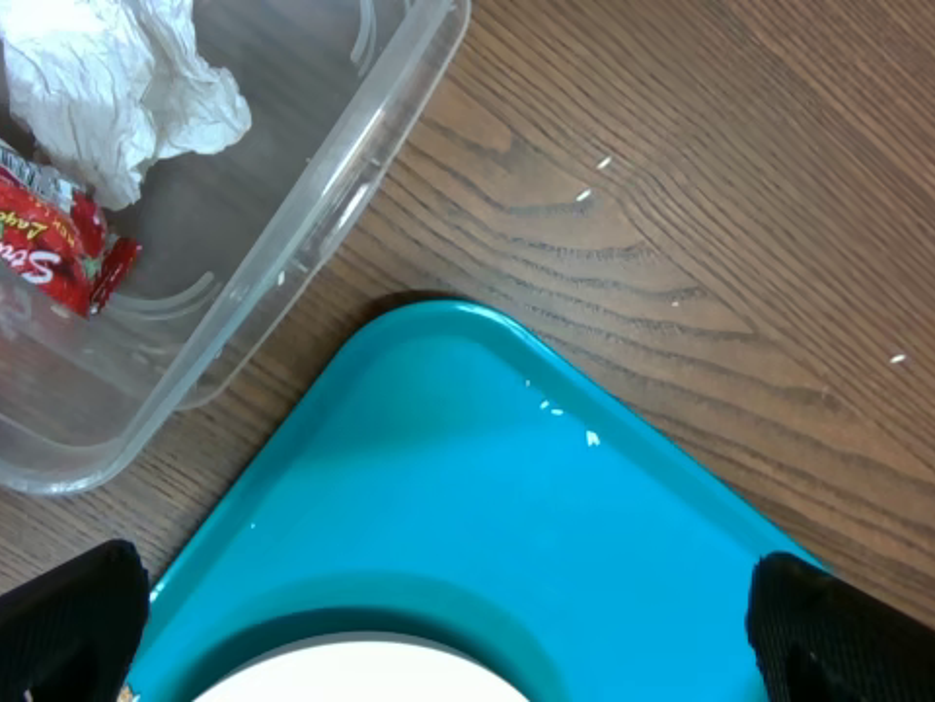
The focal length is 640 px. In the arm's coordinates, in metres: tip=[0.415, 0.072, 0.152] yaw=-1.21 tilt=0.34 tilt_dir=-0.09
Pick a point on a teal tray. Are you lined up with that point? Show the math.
Teal tray: pixel (462, 507)
Spot straight below the gripper: (386, 381)
Gap right in the image ≈ 0.030 m
Gap up in the image ≈ -0.053 m
Image right, in the arm's axes = (cos(yaw), sin(yaw)) = (cos(-1.21), sin(-1.21)) = (0.353, -0.936)
Image up, in the arm's axes = (-sin(yaw), cos(yaw)) = (0.936, 0.353)
Move = gap right × image right + gap up × image up = 0.030 × (0.353, -0.936) + (-0.053) × (0.936, 0.353) = (-0.039, -0.047) m
Goal = tip + move = (0.415, 0.072) + (-0.039, -0.047) = (0.376, 0.025) m
Length of the move = √((-0.039)² + (-0.047)²) = 0.061 m
Lined up (within 0.02 m)? 0.061 ≥ 0.02, so no
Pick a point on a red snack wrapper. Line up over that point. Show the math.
Red snack wrapper: pixel (4, 197)
Spot straight below the gripper: (386, 381)
Gap right in the image ≈ -0.119 m
Gap up in the image ≈ 0.065 m
Image right, in the arm's axes = (cos(yaw), sin(yaw)) = (cos(-1.21), sin(-1.21)) = (0.353, -0.936)
Image up, in the arm's axes = (-sin(yaw), cos(yaw)) = (0.936, 0.353)
Move = gap right × image right + gap up × image up = -0.119 × (0.353, -0.936) + 0.065 × (0.936, 0.353) = (0.019, 0.134) m
Goal = tip + move = (0.415, 0.072) + (0.019, 0.134) = (0.434, 0.206) m
Length of the move = √(0.019² + 0.134²) = 0.135 m
Lined up to begin with (within 0.02 m)? 0.135 ≥ 0.02, so no
